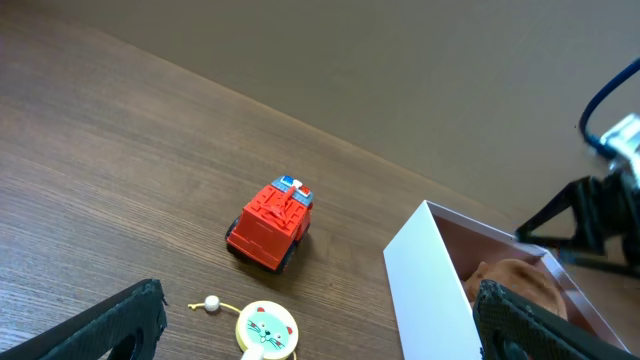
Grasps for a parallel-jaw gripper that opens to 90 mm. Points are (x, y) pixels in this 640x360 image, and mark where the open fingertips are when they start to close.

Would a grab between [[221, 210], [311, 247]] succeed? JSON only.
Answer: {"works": true}

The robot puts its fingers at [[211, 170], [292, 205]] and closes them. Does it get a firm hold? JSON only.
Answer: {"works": false, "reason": "finger_hits_object"}

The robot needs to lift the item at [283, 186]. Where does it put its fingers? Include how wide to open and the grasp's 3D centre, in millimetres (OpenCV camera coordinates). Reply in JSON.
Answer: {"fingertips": [[243, 204], [305, 238]], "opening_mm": 67, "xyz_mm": [-44, 38, 307]}

